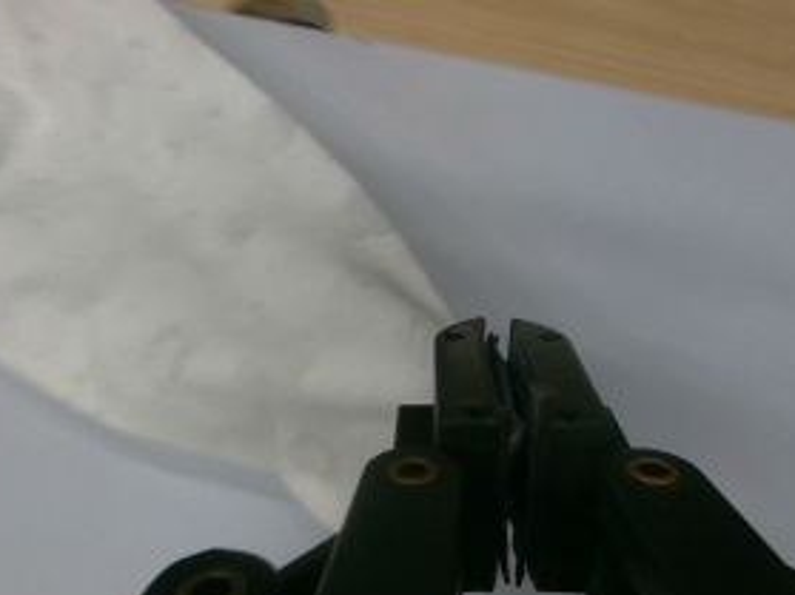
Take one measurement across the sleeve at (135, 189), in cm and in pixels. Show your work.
True span ~ 12.1 cm
Edges: (51, 390), (198, 41)
Span in pixels = sqrt((198 - 51)**2 + (390 - 41)**2) = 379 px
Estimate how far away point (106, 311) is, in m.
0.17
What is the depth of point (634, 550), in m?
0.06
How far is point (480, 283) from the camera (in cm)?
18.6
